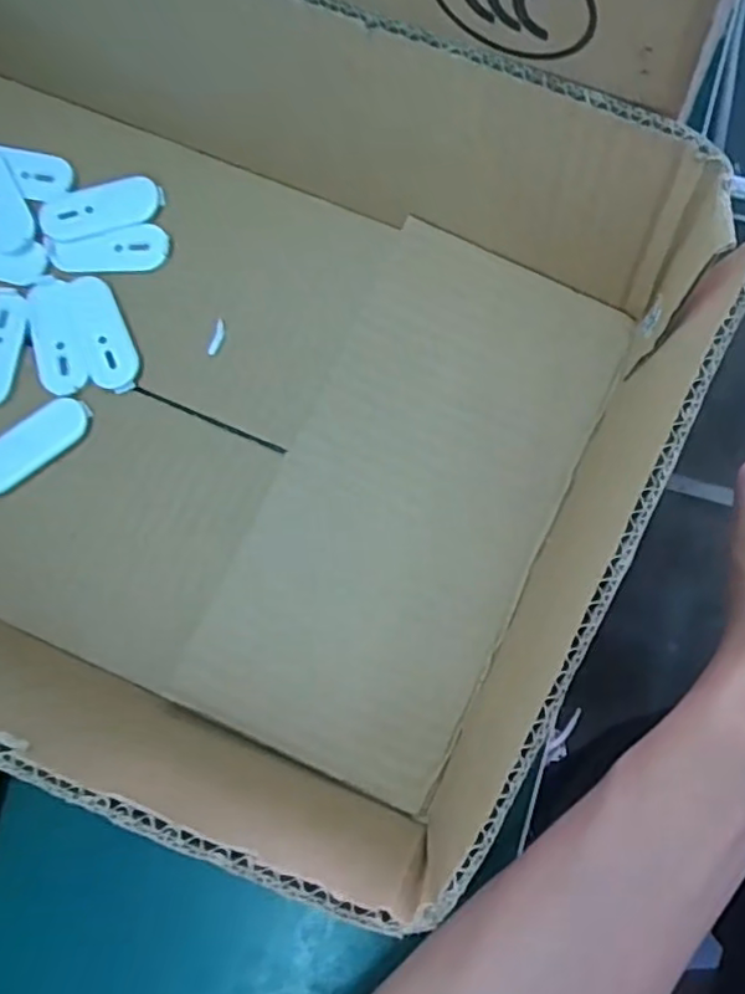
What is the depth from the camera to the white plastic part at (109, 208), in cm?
30.4
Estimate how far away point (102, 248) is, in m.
0.301
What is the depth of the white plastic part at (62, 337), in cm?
29.9
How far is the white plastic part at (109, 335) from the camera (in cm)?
29.8
